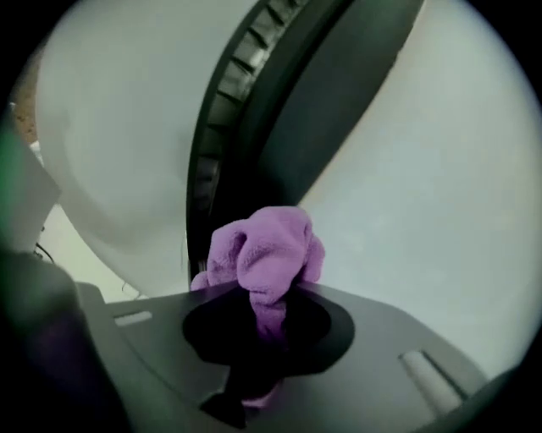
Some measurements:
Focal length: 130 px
1. What's the depth of point (184, 179) in this frame? (in inches) Format: JSON
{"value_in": 6.4}
2. What's the depth of point (246, 261) in this frame? (in inches) Format: JSON
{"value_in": 3.1}
3. What's the depth of point (187, 158) in this frame? (in inches) Format: JSON
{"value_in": 5.6}
